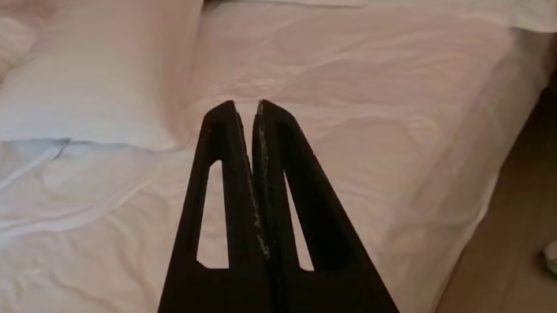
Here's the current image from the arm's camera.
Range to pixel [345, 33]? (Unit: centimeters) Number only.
107.4
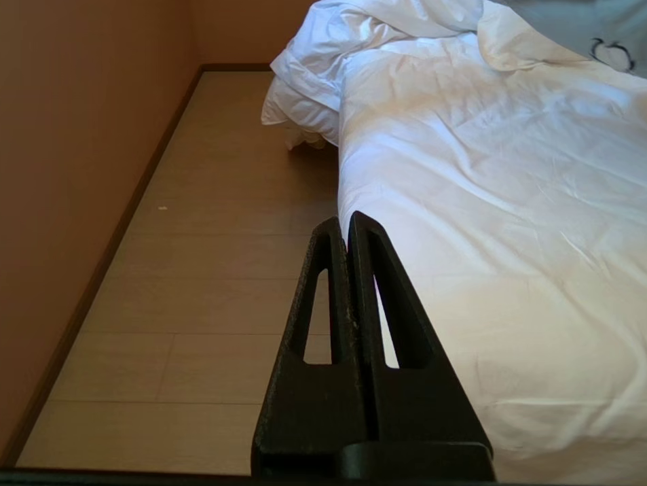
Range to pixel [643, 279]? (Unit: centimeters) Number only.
54.4
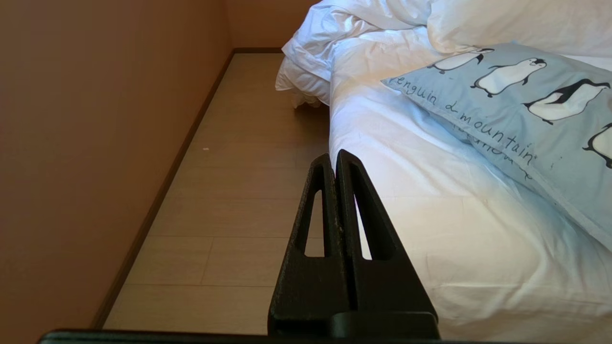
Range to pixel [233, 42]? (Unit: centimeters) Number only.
255.3
